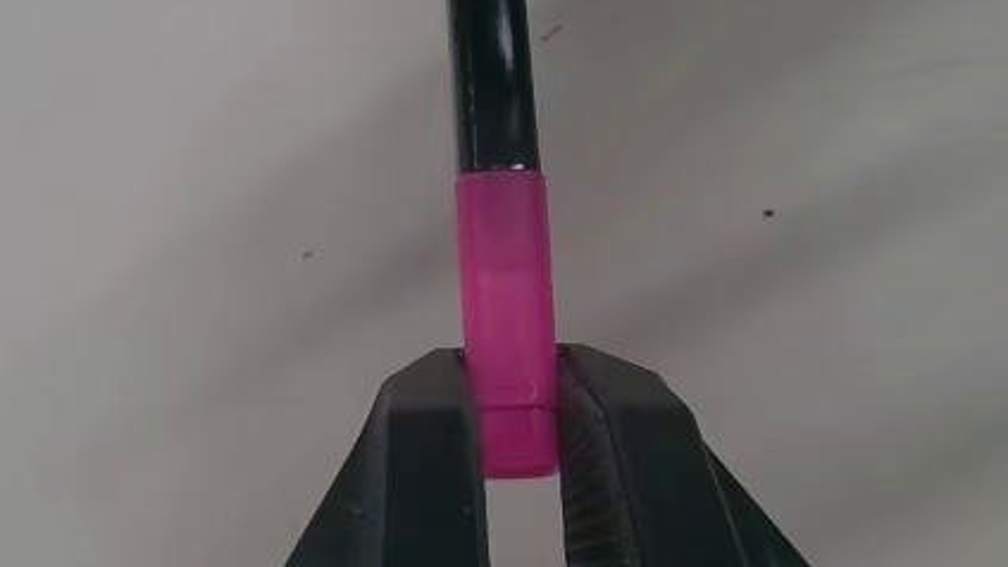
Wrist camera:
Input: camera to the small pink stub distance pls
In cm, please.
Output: around 10.2 centimeters
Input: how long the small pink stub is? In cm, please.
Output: around 3.2 centimeters
